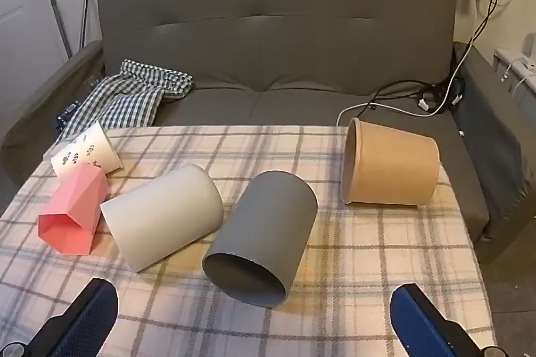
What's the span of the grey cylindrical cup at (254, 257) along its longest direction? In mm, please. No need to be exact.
118 mm
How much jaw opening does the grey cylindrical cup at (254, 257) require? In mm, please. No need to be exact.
64 mm
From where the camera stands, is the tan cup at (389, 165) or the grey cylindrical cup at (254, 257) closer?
the grey cylindrical cup
